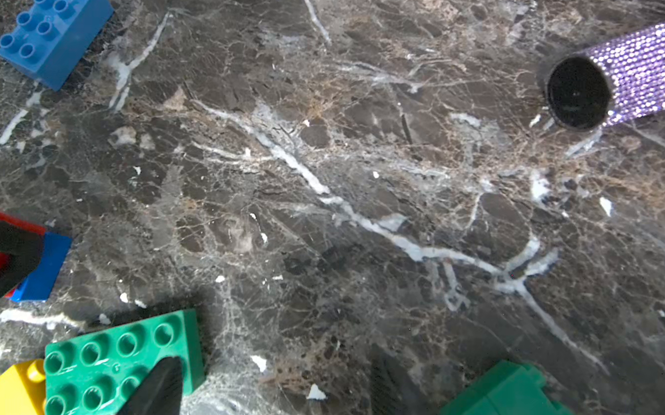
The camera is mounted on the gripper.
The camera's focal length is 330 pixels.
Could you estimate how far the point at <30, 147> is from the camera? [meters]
Approximately 0.168 m.
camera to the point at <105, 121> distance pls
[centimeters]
Approximately 17.6 cm.
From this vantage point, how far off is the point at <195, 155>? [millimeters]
Approximately 178 mm.
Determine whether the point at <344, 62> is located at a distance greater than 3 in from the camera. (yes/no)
Yes.
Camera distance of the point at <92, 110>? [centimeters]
Approximately 17.7 cm.
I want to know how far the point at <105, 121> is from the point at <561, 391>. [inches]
Approximately 10.3 in.
